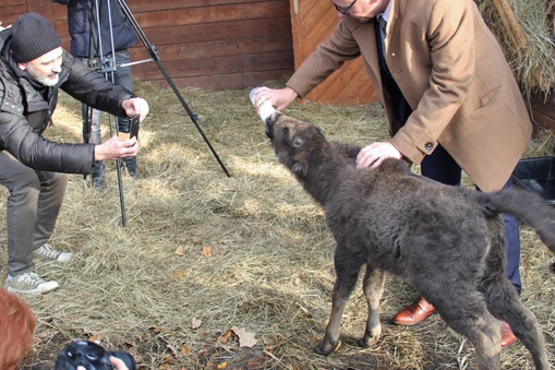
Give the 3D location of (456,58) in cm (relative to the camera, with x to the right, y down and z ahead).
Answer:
(100, -71, 360)

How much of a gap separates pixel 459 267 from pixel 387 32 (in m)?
1.45

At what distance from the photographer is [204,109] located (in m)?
9.76

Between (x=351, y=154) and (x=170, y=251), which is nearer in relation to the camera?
(x=351, y=154)

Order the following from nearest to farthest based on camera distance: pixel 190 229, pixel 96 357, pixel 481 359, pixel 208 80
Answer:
pixel 96 357, pixel 481 359, pixel 190 229, pixel 208 80

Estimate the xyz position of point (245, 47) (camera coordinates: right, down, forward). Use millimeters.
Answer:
(-543, -2334, 10700)

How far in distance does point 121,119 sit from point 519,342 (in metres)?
4.78

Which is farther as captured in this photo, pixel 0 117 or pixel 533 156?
pixel 533 156

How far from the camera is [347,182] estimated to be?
387 cm

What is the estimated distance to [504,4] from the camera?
6.36 meters

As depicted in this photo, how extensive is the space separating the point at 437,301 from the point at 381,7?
5.71 feet

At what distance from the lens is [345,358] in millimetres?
4031

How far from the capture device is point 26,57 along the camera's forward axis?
4158 mm

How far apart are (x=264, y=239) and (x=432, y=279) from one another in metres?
2.56

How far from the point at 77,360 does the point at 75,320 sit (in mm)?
2687

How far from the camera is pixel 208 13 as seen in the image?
10544mm

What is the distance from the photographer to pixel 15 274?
500cm

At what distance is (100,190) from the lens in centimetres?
695

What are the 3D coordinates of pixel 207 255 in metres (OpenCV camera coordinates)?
(-0.62, 0.62, 5.50)

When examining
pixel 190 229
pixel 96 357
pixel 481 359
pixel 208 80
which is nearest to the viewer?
pixel 96 357

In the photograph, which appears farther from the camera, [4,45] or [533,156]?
[533,156]

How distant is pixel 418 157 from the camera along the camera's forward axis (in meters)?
3.69

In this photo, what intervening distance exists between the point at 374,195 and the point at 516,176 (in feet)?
9.06
